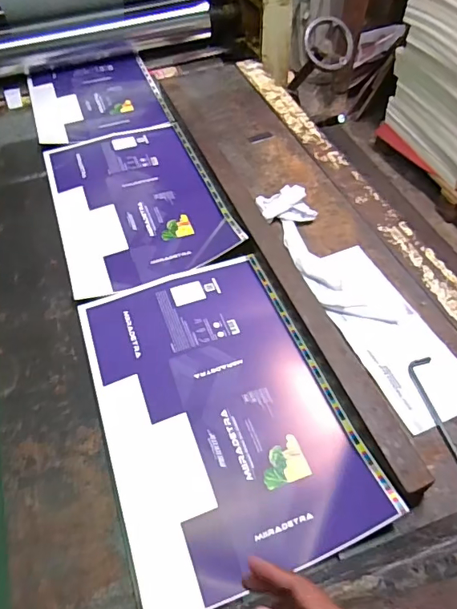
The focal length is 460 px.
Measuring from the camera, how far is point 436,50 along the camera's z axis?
5.853 ft

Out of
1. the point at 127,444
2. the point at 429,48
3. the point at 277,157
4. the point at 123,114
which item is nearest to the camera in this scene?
the point at 127,444

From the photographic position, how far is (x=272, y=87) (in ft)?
3.644

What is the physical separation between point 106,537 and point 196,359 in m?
0.238

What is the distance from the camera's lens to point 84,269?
75.5cm

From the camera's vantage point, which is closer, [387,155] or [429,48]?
[429,48]

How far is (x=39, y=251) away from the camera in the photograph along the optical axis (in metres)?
0.792

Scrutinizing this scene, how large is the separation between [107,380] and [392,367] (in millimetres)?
388

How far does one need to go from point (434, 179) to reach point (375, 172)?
1.126 ft

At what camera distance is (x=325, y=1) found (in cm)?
241.9

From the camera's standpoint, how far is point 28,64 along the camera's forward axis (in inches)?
45.38

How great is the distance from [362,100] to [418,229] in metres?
0.790

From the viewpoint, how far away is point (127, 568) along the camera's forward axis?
49.0cm

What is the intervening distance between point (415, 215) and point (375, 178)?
288 mm

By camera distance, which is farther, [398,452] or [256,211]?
[256,211]

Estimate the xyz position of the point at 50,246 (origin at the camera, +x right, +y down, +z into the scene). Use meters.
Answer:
(-0.305, -0.100, 0.798)

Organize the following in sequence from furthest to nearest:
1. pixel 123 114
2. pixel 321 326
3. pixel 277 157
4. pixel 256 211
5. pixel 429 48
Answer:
pixel 429 48, pixel 123 114, pixel 277 157, pixel 256 211, pixel 321 326

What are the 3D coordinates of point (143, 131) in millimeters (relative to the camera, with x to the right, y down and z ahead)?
(-184, -375, 1002)

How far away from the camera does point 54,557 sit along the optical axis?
0.503 metres

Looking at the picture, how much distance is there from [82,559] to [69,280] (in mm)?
407

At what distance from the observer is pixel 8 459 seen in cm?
57.0

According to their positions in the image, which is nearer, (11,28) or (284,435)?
(284,435)

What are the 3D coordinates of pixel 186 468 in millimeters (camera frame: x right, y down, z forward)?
(-50, 194, 550)
